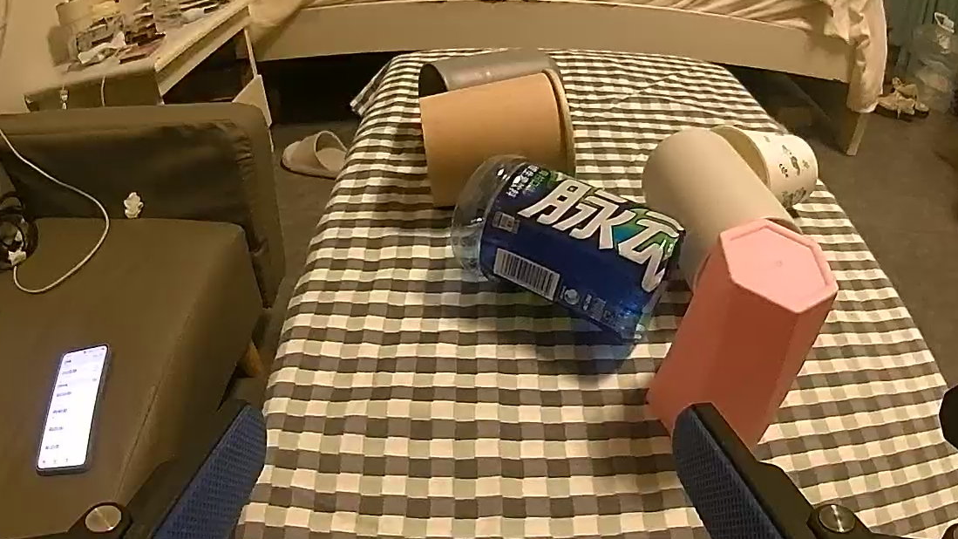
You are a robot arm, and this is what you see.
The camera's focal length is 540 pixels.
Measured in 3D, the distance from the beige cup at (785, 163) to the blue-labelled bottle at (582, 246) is 17.8 cm.
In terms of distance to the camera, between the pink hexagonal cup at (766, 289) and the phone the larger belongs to the phone.
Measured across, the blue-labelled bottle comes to 6.0 cm.
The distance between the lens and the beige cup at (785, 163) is 30.6 cm.
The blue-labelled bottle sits 24.3 cm from the camera.
